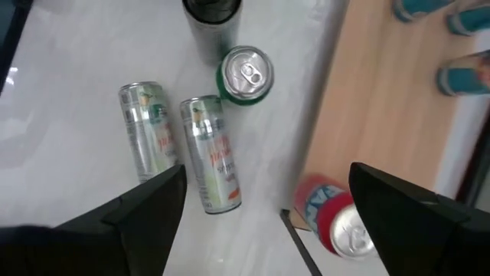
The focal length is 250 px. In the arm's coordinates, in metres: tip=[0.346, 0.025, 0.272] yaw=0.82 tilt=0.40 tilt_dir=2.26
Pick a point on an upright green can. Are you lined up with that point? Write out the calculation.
Upright green can: at (245, 74)
Spot straight below the gripper: (241, 156)
Gap right in the picture: about -0.003 m
Gap up in the picture: about 0.088 m
Picture right, in the arm's axes = (cos(yaw), sin(yaw)) = (cos(0.82), sin(0.82)) = (0.682, 0.731)
Picture up, in the arm's axes = (-sin(yaw), cos(yaw)) = (-0.731, 0.682)
Move = gap right * picture right + gap up * picture up = -0.003 * (0.682, 0.731) + 0.088 * (-0.731, 0.682) = (-0.066, 0.058) m
New position = tip + move = (0.346, 0.025) + (-0.066, 0.058) = (0.280, 0.083) m
Length of the move = sqrt((-0.066)^2 + 0.058^2) = 0.088 m
Lined up (within 0.02 m)? 0.088 >= 0.02, so no
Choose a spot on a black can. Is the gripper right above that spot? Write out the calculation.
Black can: at (212, 11)
Spot straight below the gripper: (241, 156)
Gap right in the picture: about -0.034 m
Gap up in the picture: about 0.133 m
Picture right, in the arm's axes = (cos(yaw), sin(yaw)) = (cos(0.82), sin(0.82)) = (0.682, 0.731)
Picture up, in the arm's axes = (-sin(yaw), cos(yaw)) = (-0.731, 0.682)
Move = gap right * picture right + gap up * picture up = -0.034 * (0.682, 0.731) + 0.133 * (-0.731, 0.682) = (-0.120, 0.066) m
New position = tip + move = (0.346, 0.025) + (-0.120, 0.066) = (0.226, 0.091) m
Length of the move = sqrt((-0.120)^2 + 0.066^2) = 0.137 m
Lined up (within 0.02 m)? 0.137 >= 0.02, so no
